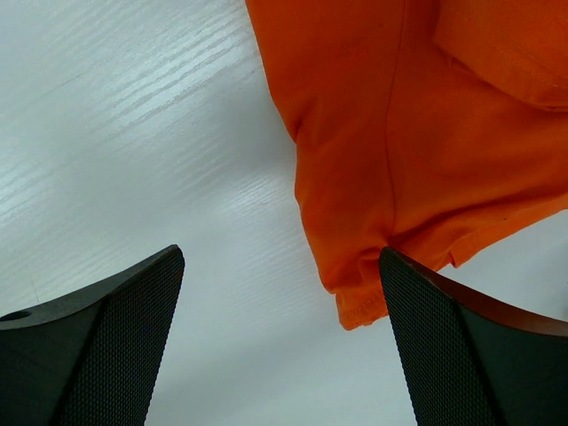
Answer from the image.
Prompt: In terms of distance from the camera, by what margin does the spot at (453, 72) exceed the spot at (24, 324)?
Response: 9.3 cm

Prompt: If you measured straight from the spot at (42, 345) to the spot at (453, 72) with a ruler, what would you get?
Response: 18.1 cm

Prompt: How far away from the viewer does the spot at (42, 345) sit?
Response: 6.4 cm

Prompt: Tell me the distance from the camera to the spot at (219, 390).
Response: 29.0 cm

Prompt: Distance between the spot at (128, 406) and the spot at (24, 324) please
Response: 4.6 cm

